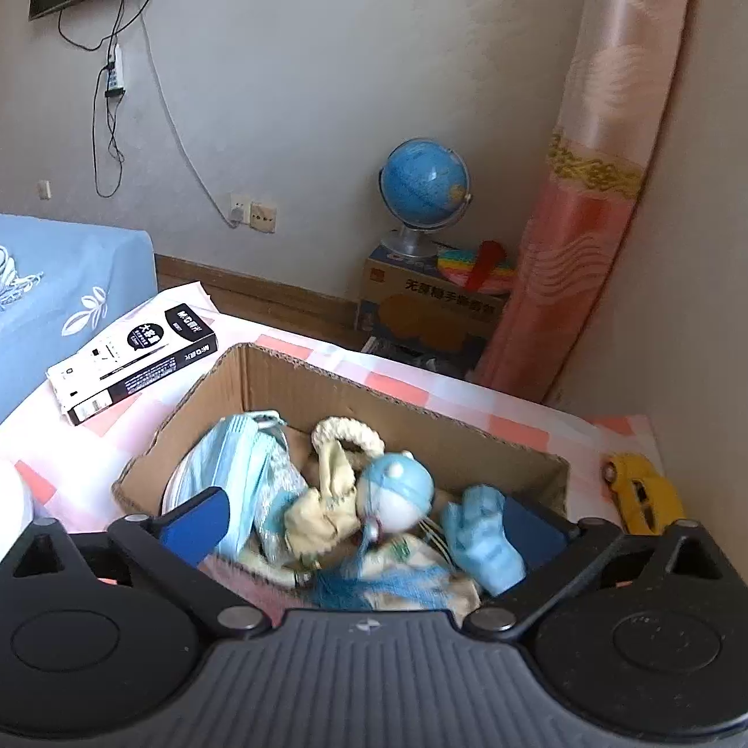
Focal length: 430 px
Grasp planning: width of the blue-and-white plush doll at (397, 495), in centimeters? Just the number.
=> 4.7
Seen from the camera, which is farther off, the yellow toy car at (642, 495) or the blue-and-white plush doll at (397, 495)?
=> yellow toy car
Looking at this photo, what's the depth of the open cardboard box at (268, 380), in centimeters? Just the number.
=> 29.0
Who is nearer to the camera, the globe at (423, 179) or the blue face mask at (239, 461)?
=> blue face mask
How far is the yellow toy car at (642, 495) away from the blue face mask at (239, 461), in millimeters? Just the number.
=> 293
